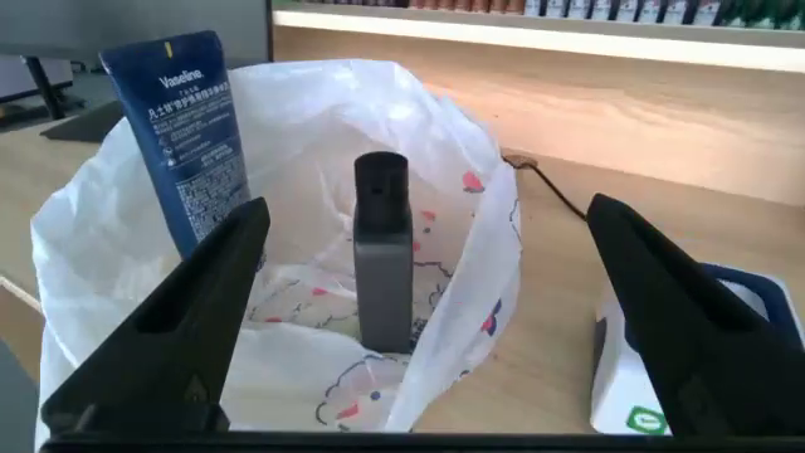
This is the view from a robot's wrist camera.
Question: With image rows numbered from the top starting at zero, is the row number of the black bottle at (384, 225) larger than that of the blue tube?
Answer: Yes.

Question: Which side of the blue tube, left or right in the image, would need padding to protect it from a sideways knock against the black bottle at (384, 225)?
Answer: Right.

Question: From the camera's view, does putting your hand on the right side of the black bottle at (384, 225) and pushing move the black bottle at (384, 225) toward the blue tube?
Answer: Yes.

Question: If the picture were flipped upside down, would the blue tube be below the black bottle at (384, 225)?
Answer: Yes.

